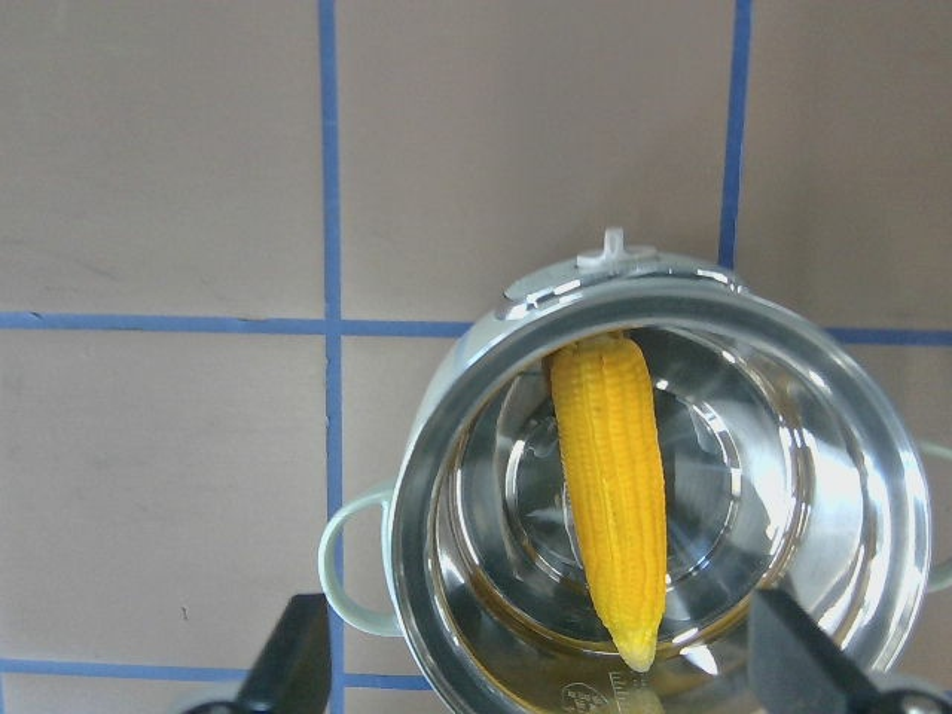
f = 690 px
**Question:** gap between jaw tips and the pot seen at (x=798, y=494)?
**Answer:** 263 millimetres.

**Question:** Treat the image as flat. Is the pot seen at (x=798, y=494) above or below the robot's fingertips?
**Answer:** Above.

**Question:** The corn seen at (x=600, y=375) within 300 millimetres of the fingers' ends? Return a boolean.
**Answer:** True

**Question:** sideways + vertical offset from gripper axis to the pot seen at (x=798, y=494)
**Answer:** Right 159 millimetres, down 37 millimetres.

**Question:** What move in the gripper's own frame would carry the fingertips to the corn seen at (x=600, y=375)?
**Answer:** Right 45 millimetres, up 32 millimetres, forward 173 millimetres.

